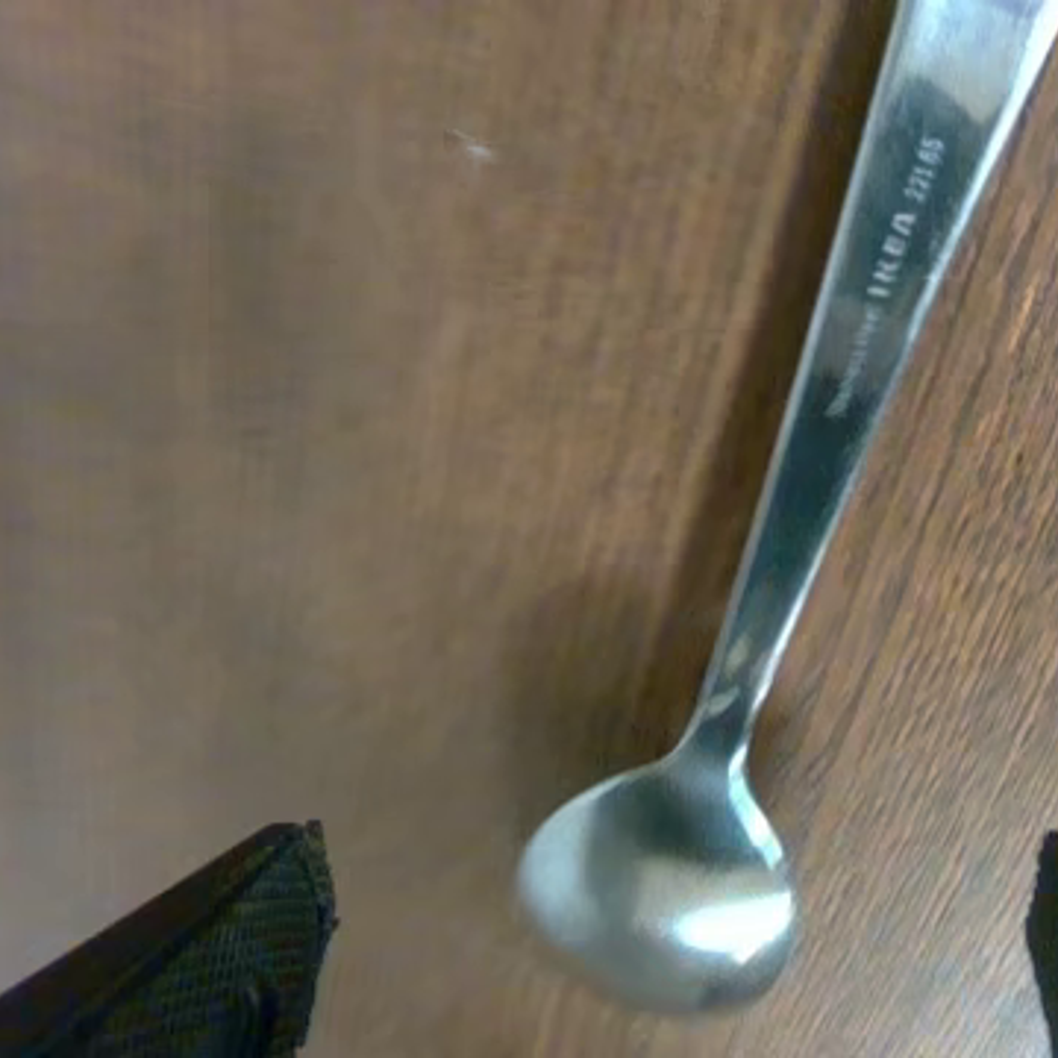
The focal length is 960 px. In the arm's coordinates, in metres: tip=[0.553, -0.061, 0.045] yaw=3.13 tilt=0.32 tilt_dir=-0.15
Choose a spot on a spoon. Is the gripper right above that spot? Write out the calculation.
Spoon: pixel (656, 891)
Going straight down, the gripper lands at: (765, 670)
Error right in the picture ≈ -0.015 m
Error up in the picture ≈ -0.037 m
Picture right, in the arm's axes = (cos(yaw), sin(yaw)) = (cos(3.13), sin(3.13)) = (-1.000, 0.012)
Picture up, in the arm's axes = (-sin(yaw), cos(yaw)) = (-0.012, -1.000)
Move = error right * picture right + error up * picture up = -0.015 * (-1.000, 0.012) + (-0.037) * (-0.012, -1.000) = (0.015, 0.037) m
Goal = tip + move = (0.553, -0.061) + (0.015, 0.037) = (0.568, -0.024) m
Length of the move = sqrt(0.015^2 + 0.037^2) = 0.040 m
Lined up (within 0.02 m)? 0.040 >= 0.02, so no
